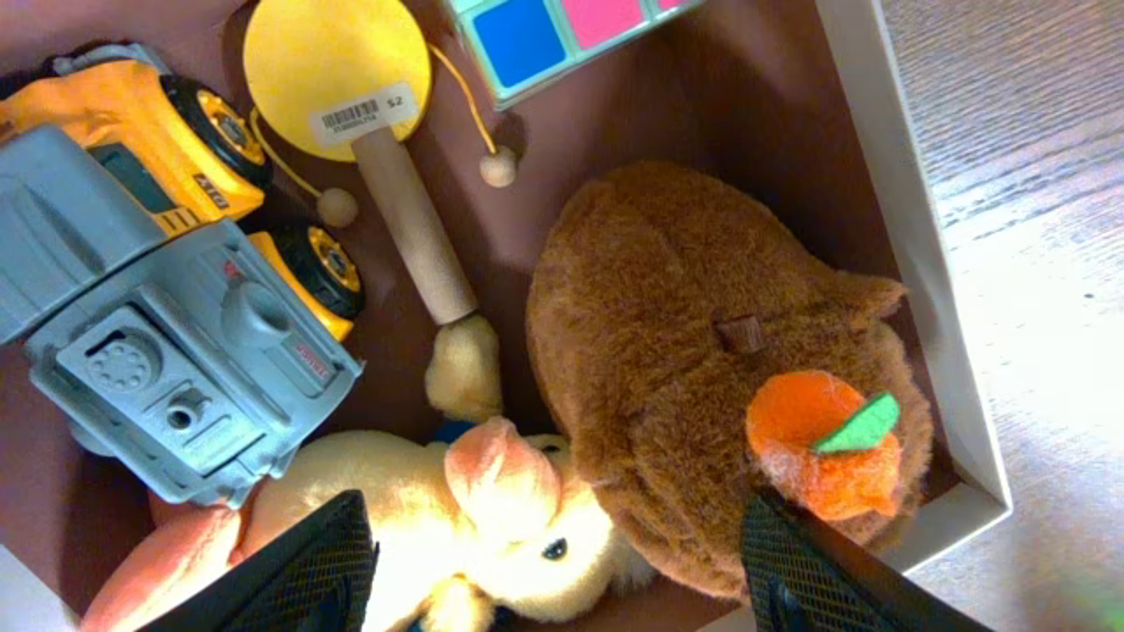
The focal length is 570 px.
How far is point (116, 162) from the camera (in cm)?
11.5
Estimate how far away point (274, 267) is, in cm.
14.0
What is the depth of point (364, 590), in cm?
9.1
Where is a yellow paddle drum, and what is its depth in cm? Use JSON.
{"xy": [338, 72], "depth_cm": 15.3}
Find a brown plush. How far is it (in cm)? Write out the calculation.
Location: (703, 371)
Edge pixels: (572, 442), (882, 278)
Size in the image = √((882 − 572)² + (442 − 278)²) = 351 px
True size ≈ 7.2 cm
Depth = focal length × true size / size in the image = 570 × 7.2 / 351 = 11.7 cm
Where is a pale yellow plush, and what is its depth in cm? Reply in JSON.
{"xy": [511, 529], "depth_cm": 13.6}
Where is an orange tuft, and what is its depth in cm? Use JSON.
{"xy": [824, 446], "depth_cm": 8.3}
